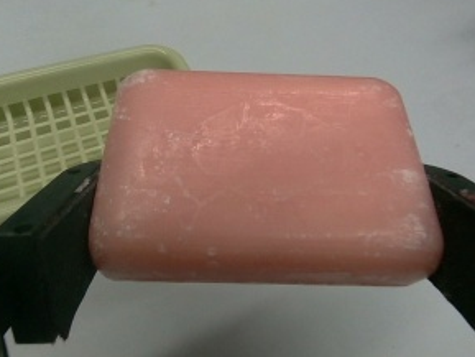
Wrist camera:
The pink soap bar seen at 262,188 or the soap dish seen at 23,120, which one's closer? Looks like the pink soap bar.
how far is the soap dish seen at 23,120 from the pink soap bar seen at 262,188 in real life About 15.7 cm.
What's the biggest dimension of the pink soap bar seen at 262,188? close to 6.9 cm
